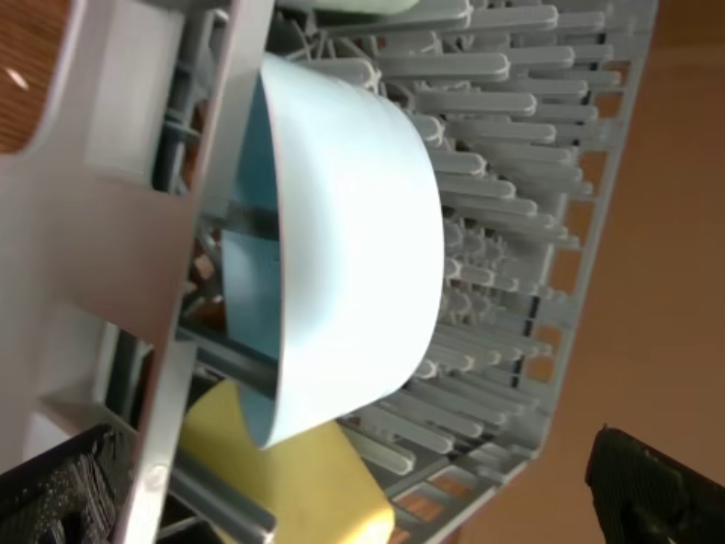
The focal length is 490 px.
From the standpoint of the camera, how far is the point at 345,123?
11.7 cm

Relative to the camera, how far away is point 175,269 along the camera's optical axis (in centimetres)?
10.8

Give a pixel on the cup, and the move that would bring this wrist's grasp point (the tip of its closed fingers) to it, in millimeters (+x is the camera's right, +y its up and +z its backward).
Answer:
[301, 484], offset (-22, -48, -95)

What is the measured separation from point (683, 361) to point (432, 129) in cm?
53.5

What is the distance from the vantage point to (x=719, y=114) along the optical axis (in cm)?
59.6

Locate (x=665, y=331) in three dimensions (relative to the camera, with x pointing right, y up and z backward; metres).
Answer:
(0.363, -0.072, -0.588)

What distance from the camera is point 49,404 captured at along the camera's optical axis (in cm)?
13.3

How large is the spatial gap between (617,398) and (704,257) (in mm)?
196

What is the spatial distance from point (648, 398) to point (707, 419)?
60 mm

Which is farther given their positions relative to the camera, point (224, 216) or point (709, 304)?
point (709, 304)

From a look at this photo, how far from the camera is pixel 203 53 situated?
7.48 inches

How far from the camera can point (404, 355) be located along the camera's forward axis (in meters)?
0.130

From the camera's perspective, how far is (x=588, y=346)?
2.043 ft

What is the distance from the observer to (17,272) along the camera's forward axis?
146 millimetres

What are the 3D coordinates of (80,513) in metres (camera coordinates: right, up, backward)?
(-0.047, -0.040, -0.080)

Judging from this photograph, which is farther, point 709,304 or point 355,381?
point 709,304

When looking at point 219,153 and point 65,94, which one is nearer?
point 219,153

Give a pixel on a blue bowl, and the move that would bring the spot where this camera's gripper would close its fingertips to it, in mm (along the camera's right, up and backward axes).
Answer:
(348, 227), offset (-2, 45, -15)
